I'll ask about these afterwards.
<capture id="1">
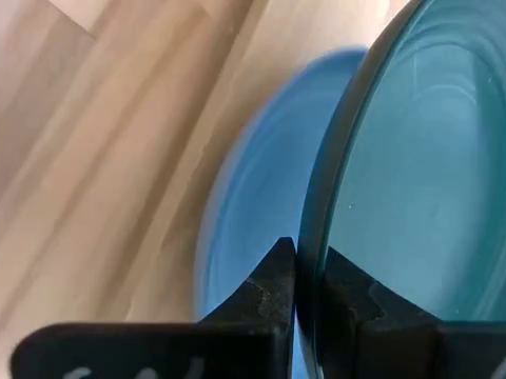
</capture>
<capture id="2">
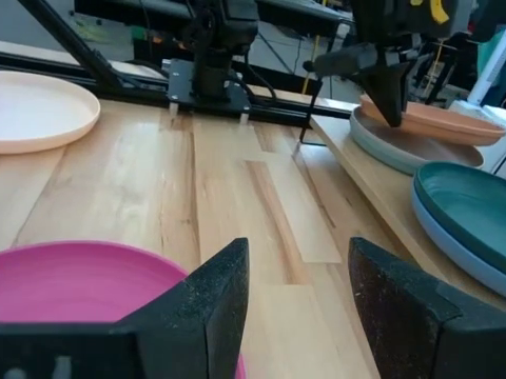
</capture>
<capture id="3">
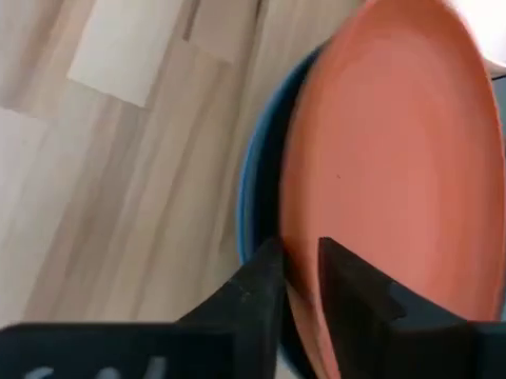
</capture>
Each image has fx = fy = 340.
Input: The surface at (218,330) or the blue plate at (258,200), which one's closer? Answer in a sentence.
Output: It's the surface at (218,330).
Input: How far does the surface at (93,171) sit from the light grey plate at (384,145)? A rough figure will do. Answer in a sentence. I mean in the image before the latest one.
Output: They're about 13 inches apart.
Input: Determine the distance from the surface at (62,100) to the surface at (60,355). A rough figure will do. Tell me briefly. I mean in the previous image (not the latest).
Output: Estimated: 19 inches.
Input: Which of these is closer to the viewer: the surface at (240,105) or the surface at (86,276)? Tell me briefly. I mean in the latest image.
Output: Going with the surface at (86,276).
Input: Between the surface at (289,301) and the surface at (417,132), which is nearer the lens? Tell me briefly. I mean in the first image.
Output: The surface at (289,301), it seems.
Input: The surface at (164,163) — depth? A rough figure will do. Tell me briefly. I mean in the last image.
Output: Around 8 inches.
